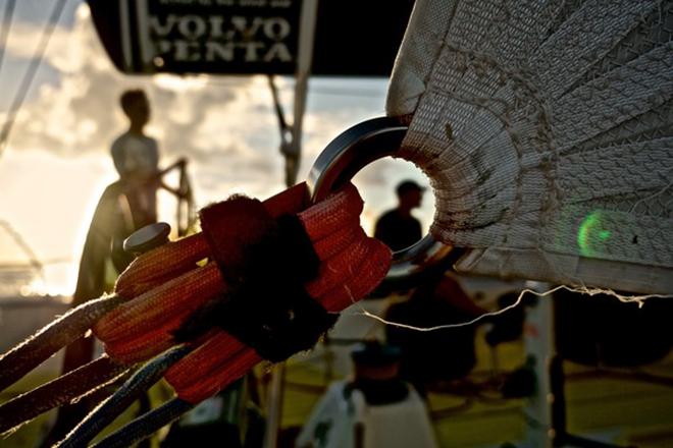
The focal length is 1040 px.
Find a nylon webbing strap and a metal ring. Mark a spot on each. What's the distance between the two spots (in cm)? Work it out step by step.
Nylon webbing strap: at (260, 280), depth ~ 67.8 cm
Metal ring: at (353, 162), depth ~ 70.7 cm
Gap across the image ~ 10.0 cm
Depth gap = 70.7 - 67.8 = 2.9 cm
Distance = sqrt(gap across the image**2 + depth gap**2) = sqrt(10.0**2 + 2.9**2) = 10.4 cm
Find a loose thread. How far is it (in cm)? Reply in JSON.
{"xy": [516, 303], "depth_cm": 82.2}
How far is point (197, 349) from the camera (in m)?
0.700
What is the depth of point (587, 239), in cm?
74.7
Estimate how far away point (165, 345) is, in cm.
69.8
